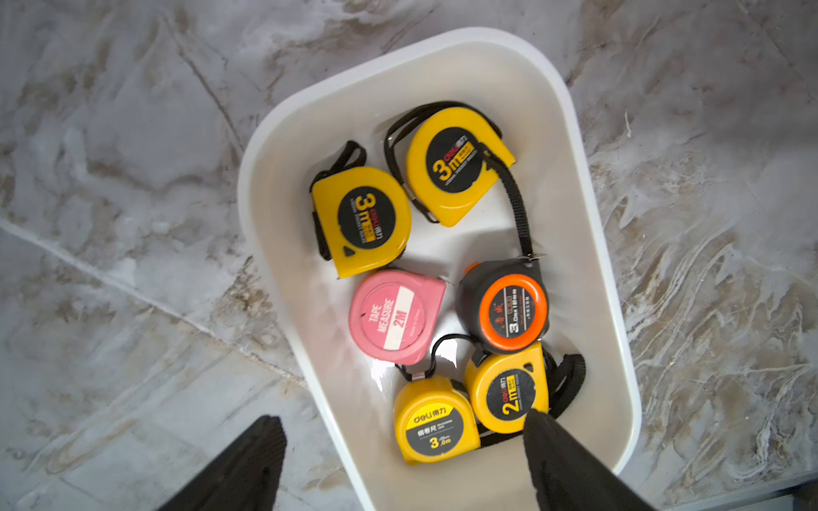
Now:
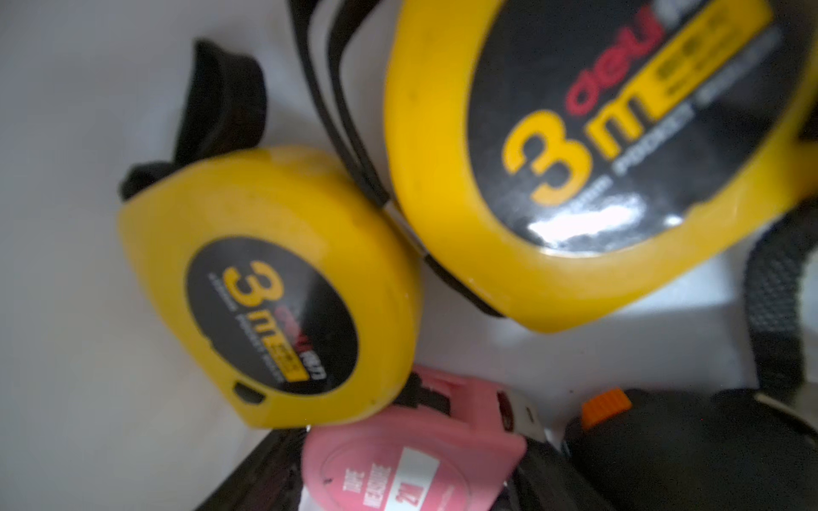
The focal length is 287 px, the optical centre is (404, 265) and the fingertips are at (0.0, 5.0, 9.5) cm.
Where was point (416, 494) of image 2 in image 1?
[403, 318]
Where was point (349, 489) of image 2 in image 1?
[372, 320]
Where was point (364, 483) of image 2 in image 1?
[380, 313]
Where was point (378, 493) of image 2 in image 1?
[385, 320]
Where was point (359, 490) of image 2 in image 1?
[377, 319]
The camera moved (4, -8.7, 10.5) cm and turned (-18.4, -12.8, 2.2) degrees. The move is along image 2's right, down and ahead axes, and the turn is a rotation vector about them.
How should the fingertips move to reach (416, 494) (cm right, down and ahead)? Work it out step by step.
In image 1: (403, 318)
Lens distortion: small
Corrected for the turn = (403, 318) rotated by (18.4, 12.8, -2.2) degrees = (469, 224)
Shift in y = 224 - 494 = -270 px
Pixels from centre = 224 - 265 = -41 px
Depth = (focal length · move down - pixels from centre · move ahead) / shift = (287 · (-8.7) - (-41) · 10.5) / (-270) = (-2496.9 - (-430.5)) / (-270) = -2066.4 / (-270) = 7.7 cm
Right of the camera ≈ 0.3 cm
Down from the camera ≈ 5.7 cm
From the fingertips = (right, down, depth) - fingertips = (0.3, 5.7, 7.7) - (0.0, 5.0, 9.5) = (0.3, 0.7, -1.8) cm
Would the fingertips close on that exact spot? yes
